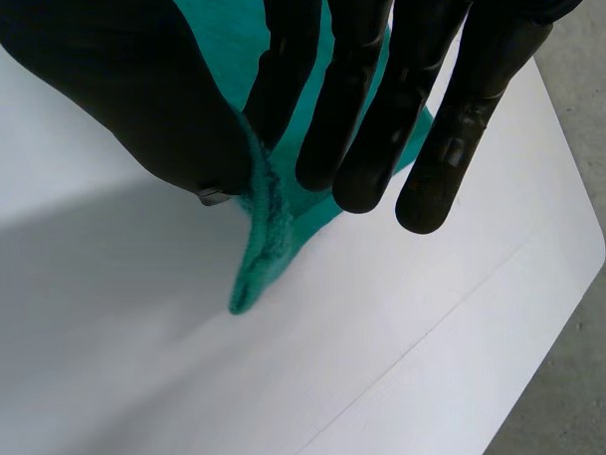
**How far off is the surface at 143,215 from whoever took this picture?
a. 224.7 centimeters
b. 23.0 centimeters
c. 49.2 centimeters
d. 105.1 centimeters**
b. 23.0 centimeters

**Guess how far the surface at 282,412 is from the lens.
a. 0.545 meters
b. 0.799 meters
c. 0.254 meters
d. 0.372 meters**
c. 0.254 meters

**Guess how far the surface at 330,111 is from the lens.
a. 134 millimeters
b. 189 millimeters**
a. 134 millimeters

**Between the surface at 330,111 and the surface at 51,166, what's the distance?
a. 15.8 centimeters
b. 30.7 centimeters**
a. 15.8 centimeters

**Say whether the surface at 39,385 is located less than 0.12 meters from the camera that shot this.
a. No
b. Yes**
a. No

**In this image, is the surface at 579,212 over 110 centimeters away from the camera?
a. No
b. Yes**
a. No

